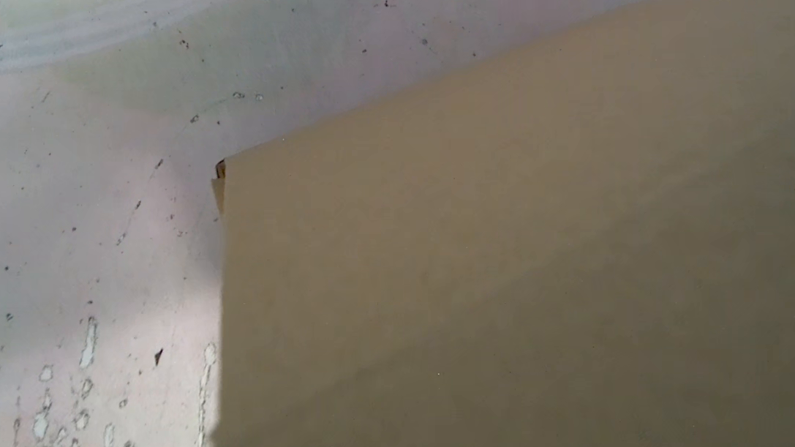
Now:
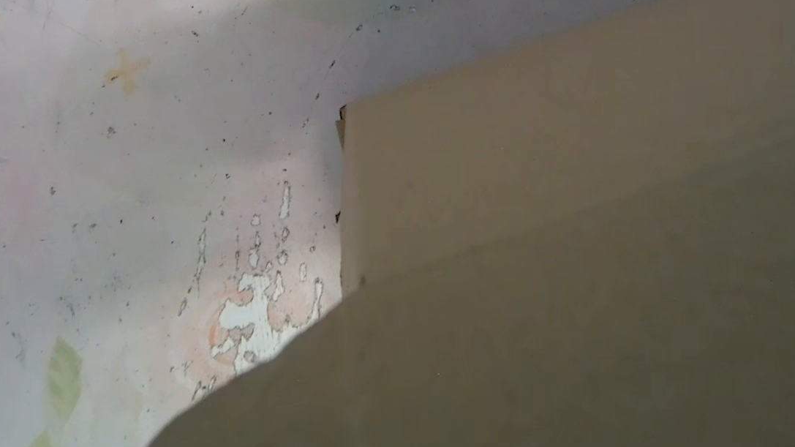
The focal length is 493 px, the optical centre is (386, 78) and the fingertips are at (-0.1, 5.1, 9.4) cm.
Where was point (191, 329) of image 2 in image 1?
out of view
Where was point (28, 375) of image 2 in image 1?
out of view
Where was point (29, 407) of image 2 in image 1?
out of view
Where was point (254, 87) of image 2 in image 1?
[54, 196]
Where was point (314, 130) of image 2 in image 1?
[133, 247]
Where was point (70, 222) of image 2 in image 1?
out of view
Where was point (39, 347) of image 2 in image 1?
out of view
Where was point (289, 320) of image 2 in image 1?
out of view
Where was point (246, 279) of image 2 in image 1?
out of view
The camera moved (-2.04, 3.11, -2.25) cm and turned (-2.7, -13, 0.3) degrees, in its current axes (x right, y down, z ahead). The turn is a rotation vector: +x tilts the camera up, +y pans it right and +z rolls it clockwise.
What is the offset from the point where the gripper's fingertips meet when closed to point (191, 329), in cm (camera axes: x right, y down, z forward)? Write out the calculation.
In image 1: out of view, so can't triangulate
Estimated depth ≈ 22.7 cm
Right of the camera ≈ -8.9 cm
Down from the camera ≈ 10.7 cm
Offset = (right, down, depth) - fingertips = (-8.9, 10.7, 22.7) - (-0.1, 5.1, 9.4) = (-8.8, 5.6, 13.3) cm
If I closed now, would that point be between the fingertips? no
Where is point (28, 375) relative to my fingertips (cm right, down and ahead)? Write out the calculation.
In image 1: out of view, so can't triangulate
Estimated depth ≈ 22.6 cm
Right of the camera ≈ -16.4 cm
Down from the camera ≈ 12.6 cm
Offset = (right, down, depth) - fingertips = (-16.4, 12.6, 22.6) - (-0.1, 5.1, 9.4) = (-16.3, 7.5, 13.2) cm
If I closed now, would that point be between the fingertips? no
